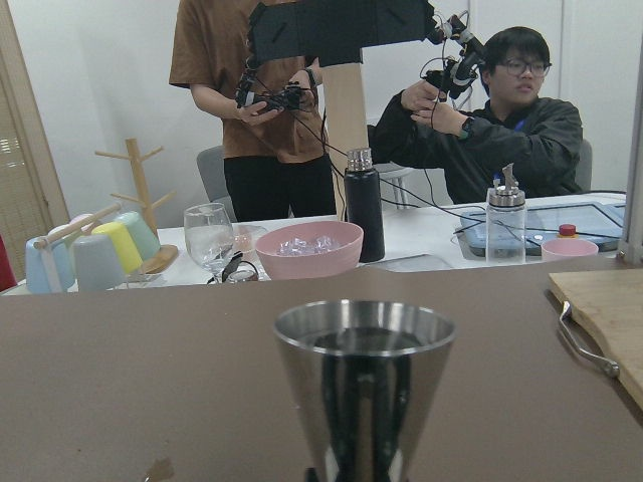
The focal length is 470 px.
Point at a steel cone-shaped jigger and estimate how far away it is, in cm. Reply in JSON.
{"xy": [365, 362], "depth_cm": 15.1}
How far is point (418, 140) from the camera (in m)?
1.489
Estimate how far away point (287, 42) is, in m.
1.122
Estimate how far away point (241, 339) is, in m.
0.505
